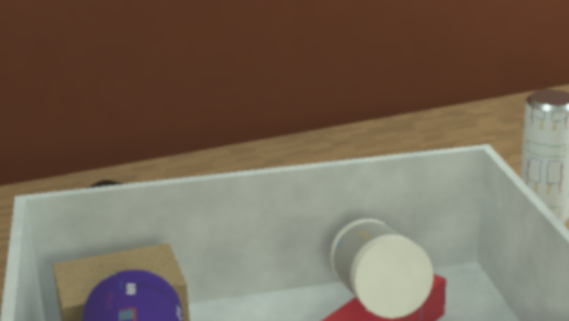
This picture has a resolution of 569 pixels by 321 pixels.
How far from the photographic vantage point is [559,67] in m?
1.54

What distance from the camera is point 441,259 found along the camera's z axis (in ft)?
2.95

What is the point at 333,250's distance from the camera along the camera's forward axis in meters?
0.79

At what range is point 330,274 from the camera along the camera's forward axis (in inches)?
34.74

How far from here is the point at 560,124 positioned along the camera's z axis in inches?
35.93

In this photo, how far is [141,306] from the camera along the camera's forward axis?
0.63m
